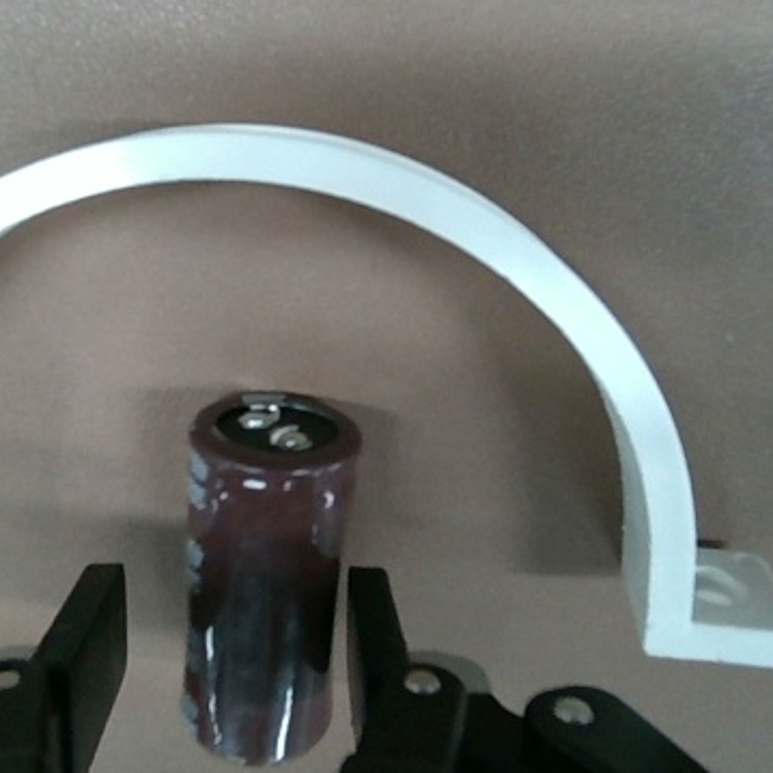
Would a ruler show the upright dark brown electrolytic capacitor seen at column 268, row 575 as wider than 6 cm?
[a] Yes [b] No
b

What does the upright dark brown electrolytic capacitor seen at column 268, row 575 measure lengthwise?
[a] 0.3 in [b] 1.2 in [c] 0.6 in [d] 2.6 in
d

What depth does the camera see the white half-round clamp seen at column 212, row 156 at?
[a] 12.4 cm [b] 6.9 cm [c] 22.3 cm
a

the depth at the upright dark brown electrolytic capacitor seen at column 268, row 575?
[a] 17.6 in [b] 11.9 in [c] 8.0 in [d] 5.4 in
d

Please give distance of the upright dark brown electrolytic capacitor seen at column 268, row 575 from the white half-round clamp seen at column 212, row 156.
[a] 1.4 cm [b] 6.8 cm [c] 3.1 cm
b

